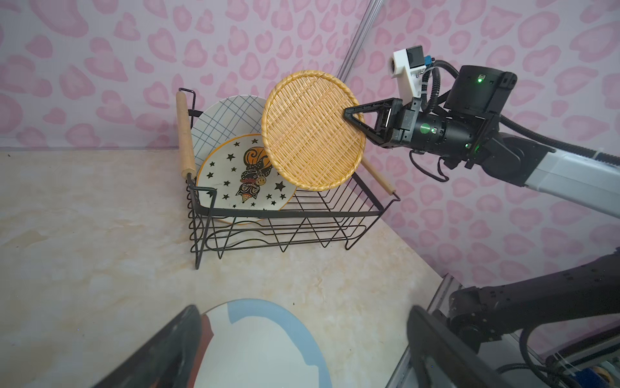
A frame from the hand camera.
the spot at pixel (65, 314) distance from lens = 28.5 centimeters
deeper object, the spot at pixel (241, 201) vs the spot at pixel (452, 59) = the spot at pixel (452, 59)
closer to viewer the spot at pixel (229, 229) vs the spot at pixel (514, 82) = the spot at pixel (514, 82)
the spot at pixel (303, 291) to the spot at pixel (65, 314) straight line = 35.6 centimeters
farther target (the spot at pixel (303, 291), the spot at pixel (373, 285)) = the spot at pixel (373, 285)
